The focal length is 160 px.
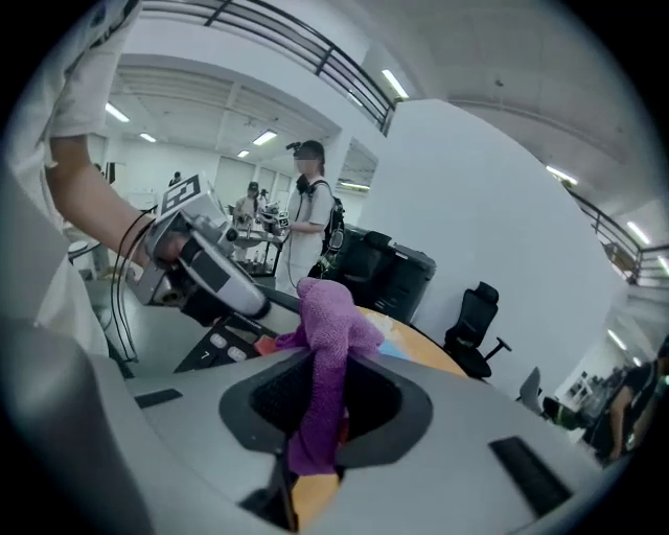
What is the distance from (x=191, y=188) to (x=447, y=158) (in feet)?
8.816

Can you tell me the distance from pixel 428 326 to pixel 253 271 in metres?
2.512

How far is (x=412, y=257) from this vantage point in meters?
1.398

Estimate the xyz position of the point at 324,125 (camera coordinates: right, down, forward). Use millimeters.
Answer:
(-79, -2080, 1808)

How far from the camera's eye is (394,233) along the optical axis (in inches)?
88.93

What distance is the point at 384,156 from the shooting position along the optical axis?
7.468 feet

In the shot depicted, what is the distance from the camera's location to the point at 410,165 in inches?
77.81

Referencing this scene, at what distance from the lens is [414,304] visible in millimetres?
1524

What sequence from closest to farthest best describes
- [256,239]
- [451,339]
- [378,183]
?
[451,339] < [256,239] < [378,183]

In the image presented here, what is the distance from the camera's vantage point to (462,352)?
1.185 m

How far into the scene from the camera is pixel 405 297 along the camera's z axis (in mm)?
1485

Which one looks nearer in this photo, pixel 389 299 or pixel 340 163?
pixel 389 299

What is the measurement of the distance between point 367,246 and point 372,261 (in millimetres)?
188

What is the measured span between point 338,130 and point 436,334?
125.52 inches

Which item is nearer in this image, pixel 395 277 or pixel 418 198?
pixel 395 277

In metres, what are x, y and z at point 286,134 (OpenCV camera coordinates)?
(-0.906, -2.855, 2.653)

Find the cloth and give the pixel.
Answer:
[324, 344]

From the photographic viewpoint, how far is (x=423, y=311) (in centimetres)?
195.7
